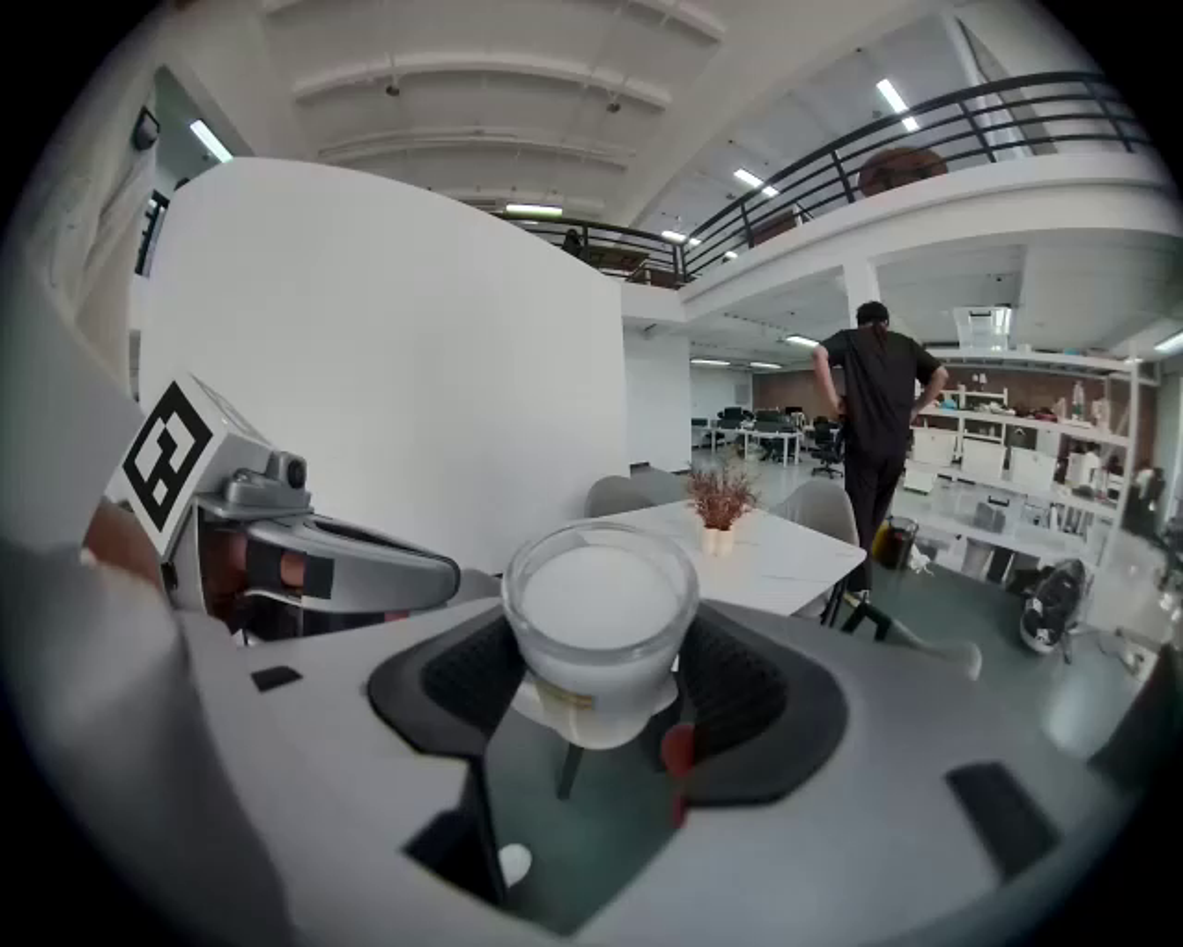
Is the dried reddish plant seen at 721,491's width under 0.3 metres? yes
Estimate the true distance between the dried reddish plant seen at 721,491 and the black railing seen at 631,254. 4.3 metres
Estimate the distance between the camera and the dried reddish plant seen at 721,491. 0.7 metres
